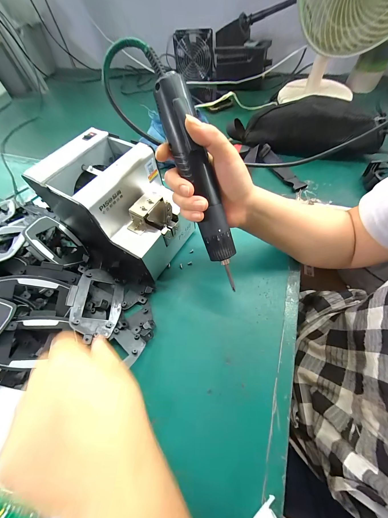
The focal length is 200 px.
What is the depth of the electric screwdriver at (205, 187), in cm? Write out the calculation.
Edge pixels: (166, 71), (234, 291)
Physical span across the view ≈ 25.2 cm
Span in pixels = √((234 - 166)² + (291 - 71)²) = 230 px
Distance = focal length · physical span / span in pixels = 200 · 25.2 / 230 = 21.9 cm
